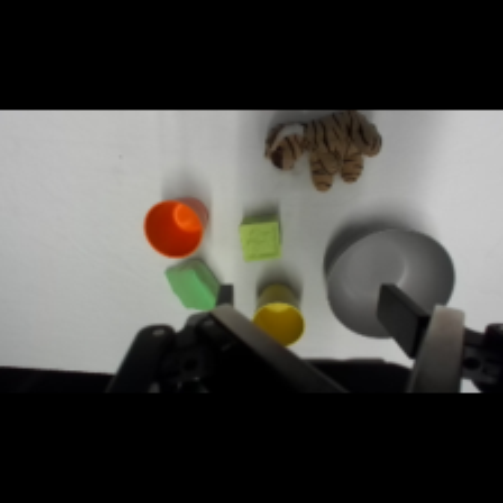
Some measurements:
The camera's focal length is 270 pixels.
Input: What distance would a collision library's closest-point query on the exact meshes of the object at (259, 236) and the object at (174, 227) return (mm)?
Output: 49
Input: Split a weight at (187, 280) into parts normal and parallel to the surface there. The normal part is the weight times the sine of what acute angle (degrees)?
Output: 63
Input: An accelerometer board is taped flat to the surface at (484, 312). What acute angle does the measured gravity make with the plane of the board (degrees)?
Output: 90
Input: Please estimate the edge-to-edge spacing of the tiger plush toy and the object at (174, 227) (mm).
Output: 112
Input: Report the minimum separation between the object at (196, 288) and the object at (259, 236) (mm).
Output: 71
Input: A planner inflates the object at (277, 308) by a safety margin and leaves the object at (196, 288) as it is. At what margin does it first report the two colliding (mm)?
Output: 63
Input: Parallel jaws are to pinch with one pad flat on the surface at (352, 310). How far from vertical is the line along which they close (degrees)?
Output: 60
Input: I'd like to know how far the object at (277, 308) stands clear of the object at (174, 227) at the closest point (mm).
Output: 122
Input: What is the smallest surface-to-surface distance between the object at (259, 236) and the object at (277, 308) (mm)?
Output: 56
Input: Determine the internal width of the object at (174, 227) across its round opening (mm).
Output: 75
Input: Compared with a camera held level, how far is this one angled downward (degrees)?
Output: 70
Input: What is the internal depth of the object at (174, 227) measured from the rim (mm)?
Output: 74
